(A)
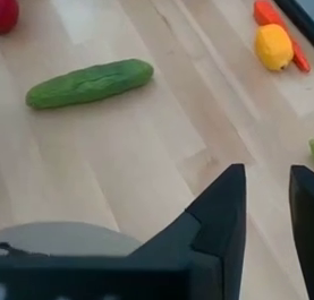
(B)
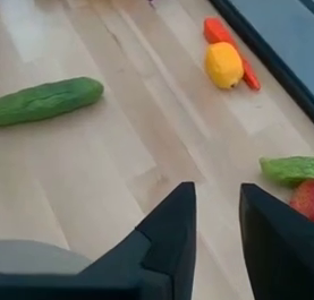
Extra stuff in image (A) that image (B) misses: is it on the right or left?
Left.
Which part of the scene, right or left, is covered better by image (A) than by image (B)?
Left.
